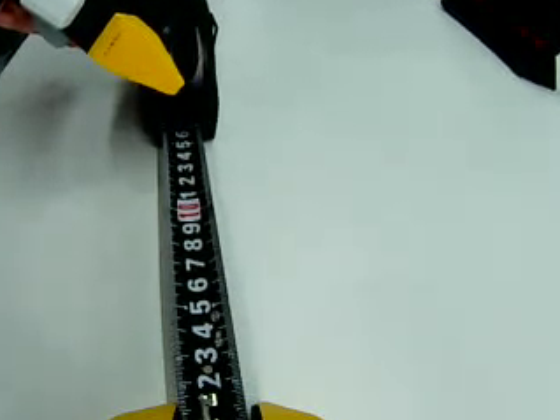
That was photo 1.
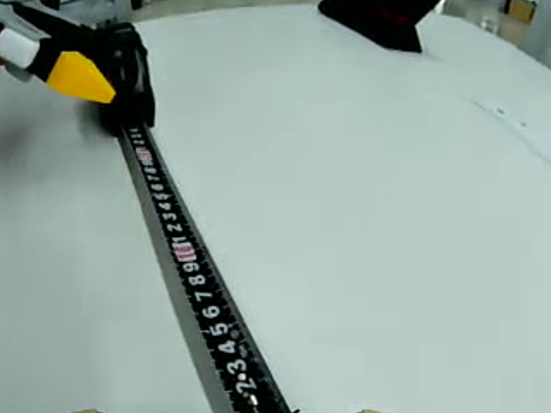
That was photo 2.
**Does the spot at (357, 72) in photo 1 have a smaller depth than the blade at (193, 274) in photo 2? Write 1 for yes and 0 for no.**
0

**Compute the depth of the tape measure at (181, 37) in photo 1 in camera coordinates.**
~18.2 cm

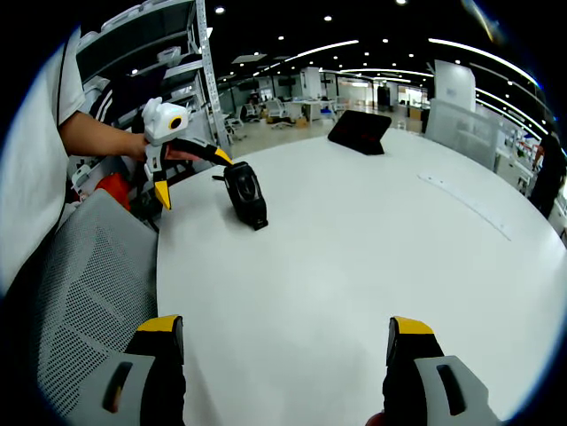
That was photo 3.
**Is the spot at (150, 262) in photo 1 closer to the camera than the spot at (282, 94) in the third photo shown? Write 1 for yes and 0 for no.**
1

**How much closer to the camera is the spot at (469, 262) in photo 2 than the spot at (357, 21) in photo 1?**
16.4 cm

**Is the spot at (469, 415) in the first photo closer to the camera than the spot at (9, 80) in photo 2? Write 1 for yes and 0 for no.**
1

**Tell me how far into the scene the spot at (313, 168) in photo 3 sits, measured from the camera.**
~42.5 cm

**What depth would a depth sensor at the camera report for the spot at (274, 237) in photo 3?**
~26.3 cm

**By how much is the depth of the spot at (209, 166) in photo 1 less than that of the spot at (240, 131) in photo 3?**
404.8 cm

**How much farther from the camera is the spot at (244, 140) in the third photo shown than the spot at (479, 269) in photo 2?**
338.6 cm

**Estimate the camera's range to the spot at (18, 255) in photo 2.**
~18.5 cm

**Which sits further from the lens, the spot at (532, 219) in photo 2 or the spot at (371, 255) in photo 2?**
the spot at (532, 219) in photo 2

